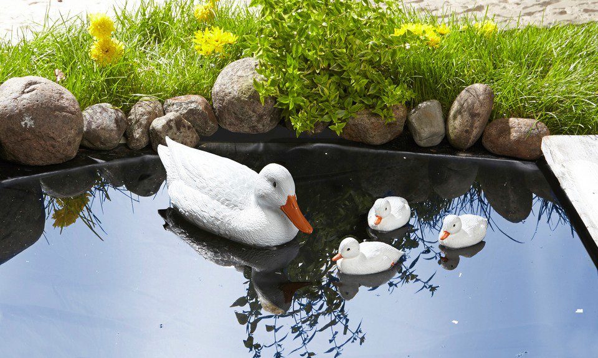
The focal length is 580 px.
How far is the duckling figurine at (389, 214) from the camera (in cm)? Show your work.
Opposite edges: (367, 214), (411, 214)
Real size ≈ 27.8 cm
Size in pixels = 411 - 367 = 44 px
Distance from the camera = focal length · real size / size in pixels = 580 · 27.8 / 44 = 366.5 cm
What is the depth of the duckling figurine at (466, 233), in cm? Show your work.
Opposite edges: (440, 231), (487, 231)
Real size ≈ 29.0 cm
Size in pixels = 487 - 440 = 47 px
Distance from the camera = focal length · real size / size in pixels = 580 · 29.0 / 47 = 357.9 cm
